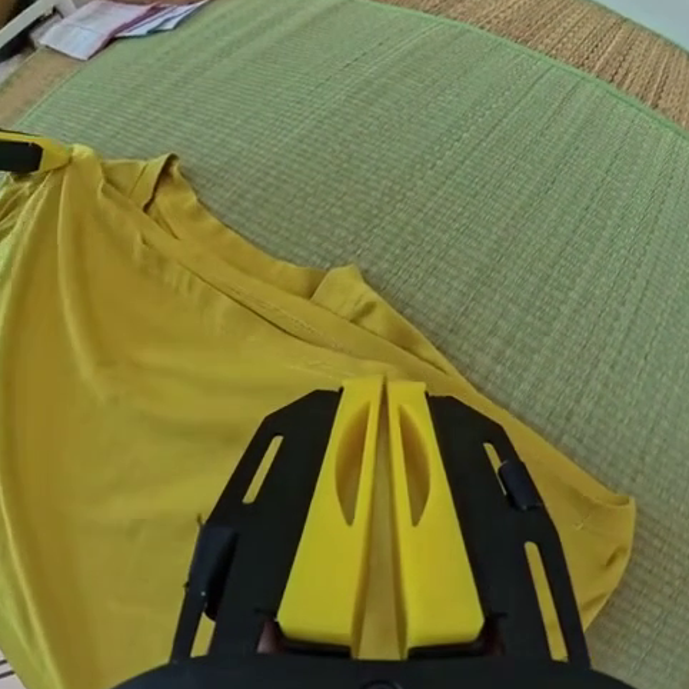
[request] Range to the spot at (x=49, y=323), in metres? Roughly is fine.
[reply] 0.22 metres or so.
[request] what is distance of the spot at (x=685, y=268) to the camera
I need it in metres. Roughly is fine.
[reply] Approximately 0.19 metres.
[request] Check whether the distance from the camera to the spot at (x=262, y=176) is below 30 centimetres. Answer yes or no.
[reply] yes
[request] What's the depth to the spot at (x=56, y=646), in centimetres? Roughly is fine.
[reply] 16 centimetres, roughly.
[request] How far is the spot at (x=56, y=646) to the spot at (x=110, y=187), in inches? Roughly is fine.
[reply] It's about 11 inches.
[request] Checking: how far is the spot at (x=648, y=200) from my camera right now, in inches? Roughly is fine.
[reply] Its depth is about 8 inches.
